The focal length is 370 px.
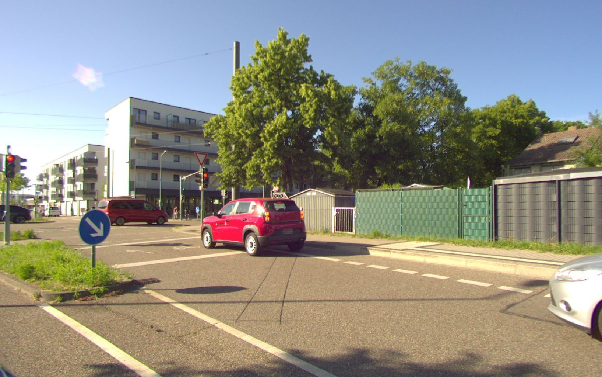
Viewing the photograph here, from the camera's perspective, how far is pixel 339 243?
11.1m

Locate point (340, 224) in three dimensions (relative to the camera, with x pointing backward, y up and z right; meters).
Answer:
(-15.26, -1.46, 1.65)

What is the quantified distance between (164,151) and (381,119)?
37111mm

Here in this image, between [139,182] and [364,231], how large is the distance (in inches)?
1780

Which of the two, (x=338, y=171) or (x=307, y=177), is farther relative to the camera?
(x=338, y=171)

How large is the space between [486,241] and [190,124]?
50.7m

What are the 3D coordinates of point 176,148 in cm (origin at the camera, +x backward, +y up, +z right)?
(-5516, 576, -1871)

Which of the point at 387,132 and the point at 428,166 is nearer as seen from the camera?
the point at 387,132

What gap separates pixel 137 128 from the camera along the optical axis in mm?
51430

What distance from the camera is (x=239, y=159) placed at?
70.0 feet

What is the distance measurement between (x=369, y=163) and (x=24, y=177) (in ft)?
209

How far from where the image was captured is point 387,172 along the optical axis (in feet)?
82.3

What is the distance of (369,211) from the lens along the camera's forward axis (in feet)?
46.0

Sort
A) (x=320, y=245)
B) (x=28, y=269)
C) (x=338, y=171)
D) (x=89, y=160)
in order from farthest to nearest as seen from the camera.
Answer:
(x=89, y=160), (x=338, y=171), (x=320, y=245), (x=28, y=269)

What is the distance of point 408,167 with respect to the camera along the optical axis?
26816 millimetres

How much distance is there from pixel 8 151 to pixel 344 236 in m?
12.3

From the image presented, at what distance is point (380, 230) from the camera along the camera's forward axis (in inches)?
515

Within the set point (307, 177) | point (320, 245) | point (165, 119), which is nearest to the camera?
point (320, 245)

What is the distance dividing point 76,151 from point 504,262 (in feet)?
277

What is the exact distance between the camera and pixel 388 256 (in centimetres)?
928

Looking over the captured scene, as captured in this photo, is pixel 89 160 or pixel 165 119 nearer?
pixel 165 119

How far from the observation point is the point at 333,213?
50.3 ft

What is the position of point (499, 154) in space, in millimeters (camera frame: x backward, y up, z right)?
(-35315, 3169, 19036)
